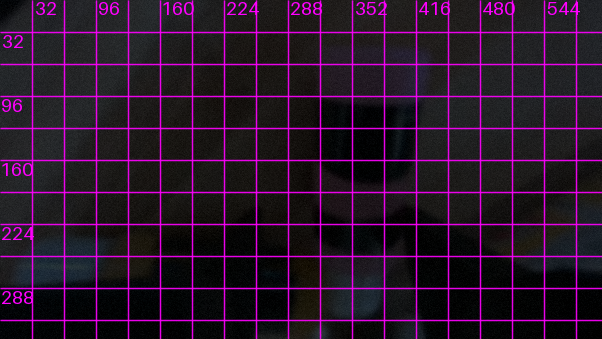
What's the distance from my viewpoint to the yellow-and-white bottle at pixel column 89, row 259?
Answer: 101 millimetres.
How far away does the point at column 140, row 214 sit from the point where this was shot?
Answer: 118 millimetres.
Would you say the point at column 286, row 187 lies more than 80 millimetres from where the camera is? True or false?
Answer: True.
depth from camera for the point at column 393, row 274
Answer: 153 millimetres.
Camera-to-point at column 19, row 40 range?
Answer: 90 millimetres.
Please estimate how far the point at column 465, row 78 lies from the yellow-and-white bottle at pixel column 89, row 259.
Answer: 152 millimetres.
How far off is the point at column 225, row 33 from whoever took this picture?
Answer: 99 millimetres.
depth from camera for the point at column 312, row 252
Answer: 121 millimetres.
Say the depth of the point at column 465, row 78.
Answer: 119 millimetres.
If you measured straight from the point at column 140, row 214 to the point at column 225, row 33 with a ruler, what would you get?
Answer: 75 millimetres.
